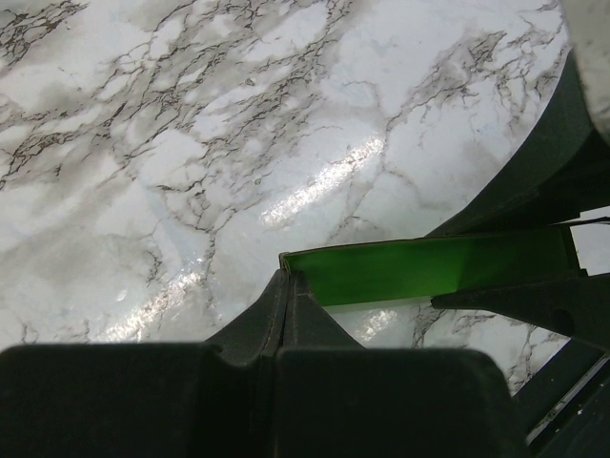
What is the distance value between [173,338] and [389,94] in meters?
0.22

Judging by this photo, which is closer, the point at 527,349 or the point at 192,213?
the point at 192,213

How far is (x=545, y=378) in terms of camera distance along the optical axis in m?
0.25

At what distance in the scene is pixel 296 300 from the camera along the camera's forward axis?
11.0 centimetres

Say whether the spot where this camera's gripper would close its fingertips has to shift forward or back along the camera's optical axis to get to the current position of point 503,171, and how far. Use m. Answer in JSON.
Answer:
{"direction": "back", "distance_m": 0.019}

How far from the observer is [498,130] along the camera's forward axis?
0.28 m

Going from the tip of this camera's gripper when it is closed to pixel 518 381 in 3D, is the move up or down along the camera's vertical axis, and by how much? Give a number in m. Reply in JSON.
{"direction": "down", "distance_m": 0.080}

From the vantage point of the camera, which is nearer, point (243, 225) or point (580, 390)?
point (243, 225)

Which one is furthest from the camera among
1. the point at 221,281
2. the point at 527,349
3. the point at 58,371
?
the point at 527,349

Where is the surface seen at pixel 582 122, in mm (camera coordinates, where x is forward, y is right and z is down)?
(85, 64, -26)

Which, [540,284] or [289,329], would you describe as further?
[540,284]

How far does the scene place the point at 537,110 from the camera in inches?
11.26

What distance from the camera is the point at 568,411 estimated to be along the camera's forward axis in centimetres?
25.4

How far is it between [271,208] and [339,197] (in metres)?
0.05

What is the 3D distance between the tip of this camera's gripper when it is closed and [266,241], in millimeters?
91

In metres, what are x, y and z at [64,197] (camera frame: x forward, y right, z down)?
(0.223, -0.147, -0.022)

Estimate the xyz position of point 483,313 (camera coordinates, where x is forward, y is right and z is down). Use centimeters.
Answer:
(25.2, 12.0, 5.4)

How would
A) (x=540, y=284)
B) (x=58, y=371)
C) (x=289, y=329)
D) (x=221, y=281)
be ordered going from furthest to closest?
(x=221, y=281), (x=540, y=284), (x=289, y=329), (x=58, y=371)

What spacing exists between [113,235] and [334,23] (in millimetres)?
211

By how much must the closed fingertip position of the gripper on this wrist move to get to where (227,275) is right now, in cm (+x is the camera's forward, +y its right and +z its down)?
(8.1, -4.3, 0.7)

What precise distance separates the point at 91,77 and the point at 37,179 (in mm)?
73

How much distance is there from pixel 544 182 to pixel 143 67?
0.24m

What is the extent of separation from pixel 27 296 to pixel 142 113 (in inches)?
5.05

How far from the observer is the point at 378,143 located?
10.26 inches

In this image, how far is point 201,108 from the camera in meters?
0.24

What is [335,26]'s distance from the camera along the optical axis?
271mm

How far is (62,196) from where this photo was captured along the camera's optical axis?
0.22m
